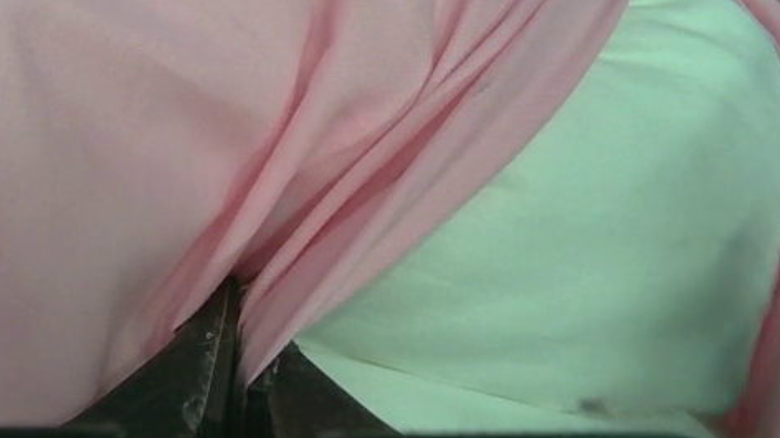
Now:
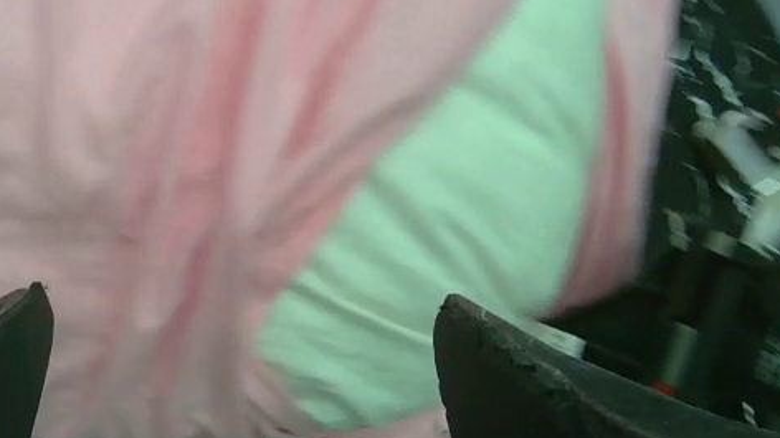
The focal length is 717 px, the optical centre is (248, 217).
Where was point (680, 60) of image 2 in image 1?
hidden
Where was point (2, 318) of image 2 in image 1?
on the gripper
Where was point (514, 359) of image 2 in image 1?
on the gripper
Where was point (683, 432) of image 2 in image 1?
on the gripper
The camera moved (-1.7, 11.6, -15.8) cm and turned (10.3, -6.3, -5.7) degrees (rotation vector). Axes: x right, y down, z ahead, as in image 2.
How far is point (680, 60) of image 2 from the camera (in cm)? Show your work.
Same point in image 1: hidden, so can't triangulate
Depth by eye ≈ 58.3 cm
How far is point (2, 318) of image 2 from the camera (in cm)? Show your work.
Same point in image 1: it moves with the camera, so can't triangulate
Depth by eye ≈ 12.4 cm
